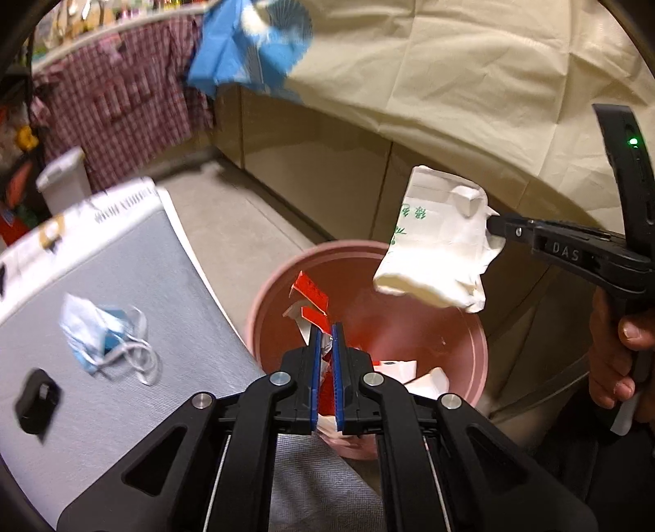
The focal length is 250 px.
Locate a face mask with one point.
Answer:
(105, 334)

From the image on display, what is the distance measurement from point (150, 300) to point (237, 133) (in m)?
0.800

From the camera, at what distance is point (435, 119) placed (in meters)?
0.231

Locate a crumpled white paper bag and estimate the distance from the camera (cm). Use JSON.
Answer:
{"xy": [438, 250], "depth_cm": 20.1}

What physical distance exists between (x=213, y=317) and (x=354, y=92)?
33.2 centimetres

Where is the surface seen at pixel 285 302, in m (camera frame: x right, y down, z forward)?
(-0.050, 0.042, 0.294)

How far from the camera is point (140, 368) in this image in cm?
14.2

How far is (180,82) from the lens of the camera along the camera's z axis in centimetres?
68.7

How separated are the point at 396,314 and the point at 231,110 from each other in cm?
86.6

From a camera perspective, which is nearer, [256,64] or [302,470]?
[302,470]

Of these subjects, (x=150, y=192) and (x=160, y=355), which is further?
(x=150, y=192)

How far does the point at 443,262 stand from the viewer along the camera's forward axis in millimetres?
196

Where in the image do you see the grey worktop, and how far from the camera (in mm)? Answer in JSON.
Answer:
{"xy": [135, 262], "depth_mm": 210}

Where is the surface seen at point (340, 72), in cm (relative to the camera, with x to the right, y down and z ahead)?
(1.9, -28.7, 29.0)

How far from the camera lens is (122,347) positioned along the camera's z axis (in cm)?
13.7

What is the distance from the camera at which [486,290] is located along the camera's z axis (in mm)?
337

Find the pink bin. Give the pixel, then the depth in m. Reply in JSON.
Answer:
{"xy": [477, 348], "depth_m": 0.231}

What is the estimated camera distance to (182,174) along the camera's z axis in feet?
3.364

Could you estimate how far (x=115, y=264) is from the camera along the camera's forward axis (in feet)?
0.681

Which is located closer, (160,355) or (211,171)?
(160,355)

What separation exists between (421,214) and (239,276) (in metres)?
0.539
